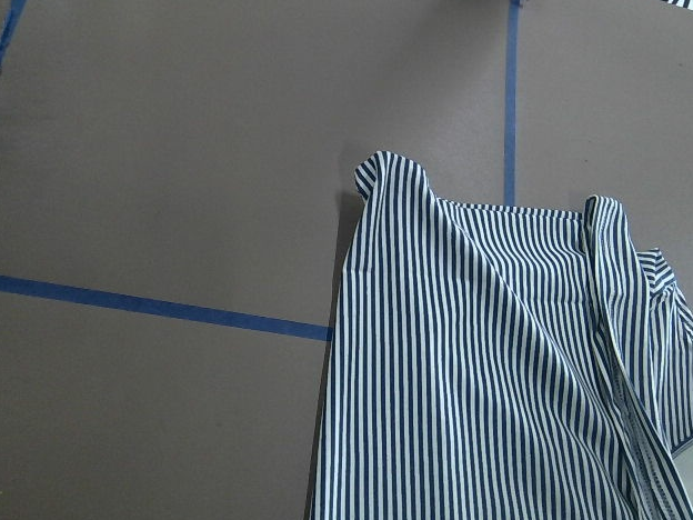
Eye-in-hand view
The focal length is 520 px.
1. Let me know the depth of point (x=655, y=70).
50.5 cm
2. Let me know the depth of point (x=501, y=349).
38.2 cm
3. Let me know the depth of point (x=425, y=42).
45.3 cm
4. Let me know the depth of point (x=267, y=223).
37.3 cm
